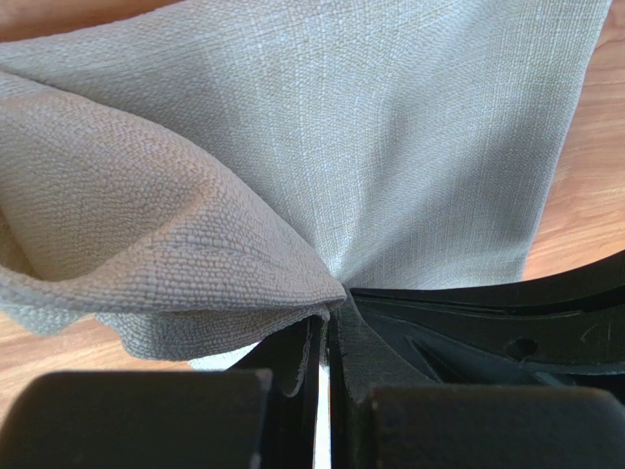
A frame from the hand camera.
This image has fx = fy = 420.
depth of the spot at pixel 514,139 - 157 millimetres
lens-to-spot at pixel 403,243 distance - 174 millimetres
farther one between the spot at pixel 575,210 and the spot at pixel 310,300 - The spot at pixel 575,210
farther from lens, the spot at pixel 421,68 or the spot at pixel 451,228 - The spot at pixel 451,228
